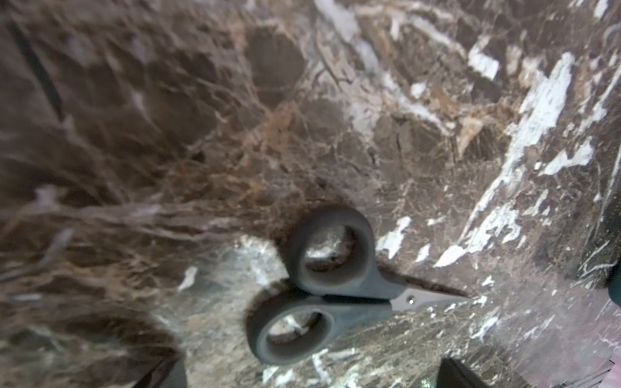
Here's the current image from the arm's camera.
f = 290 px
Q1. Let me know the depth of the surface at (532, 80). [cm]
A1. 12.3 centimeters

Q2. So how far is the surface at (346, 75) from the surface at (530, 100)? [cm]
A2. 9.5 centimeters

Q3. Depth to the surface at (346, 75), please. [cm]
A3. 8.6 centimeters

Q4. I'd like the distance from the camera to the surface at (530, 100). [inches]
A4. 5.0 inches

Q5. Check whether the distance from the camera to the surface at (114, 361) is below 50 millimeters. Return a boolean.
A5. false

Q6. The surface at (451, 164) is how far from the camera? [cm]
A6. 12.1 centimeters

